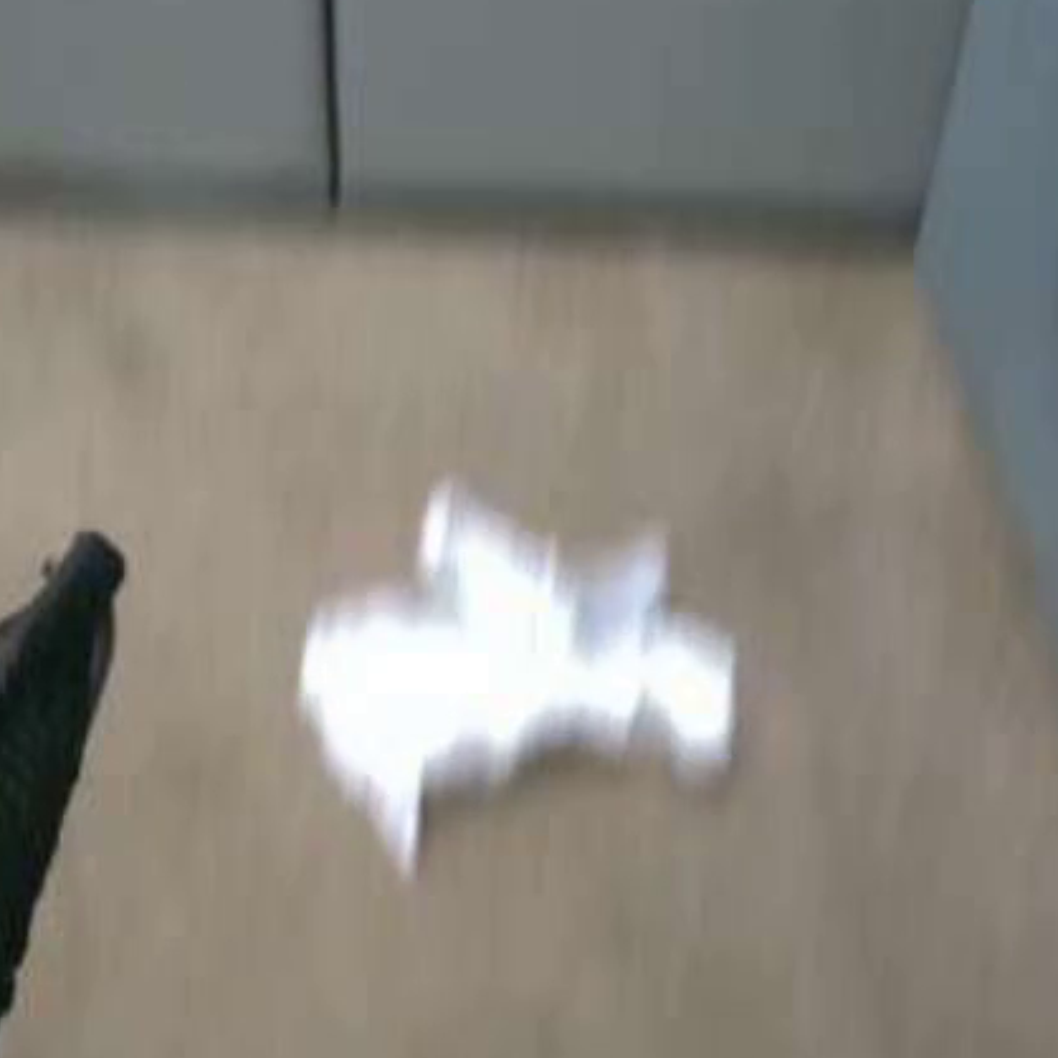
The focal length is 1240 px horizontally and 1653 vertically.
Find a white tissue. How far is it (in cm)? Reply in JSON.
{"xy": [436, 687], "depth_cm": 56.5}
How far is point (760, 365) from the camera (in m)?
0.777
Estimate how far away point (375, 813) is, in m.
0.540
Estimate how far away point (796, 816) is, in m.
0.556
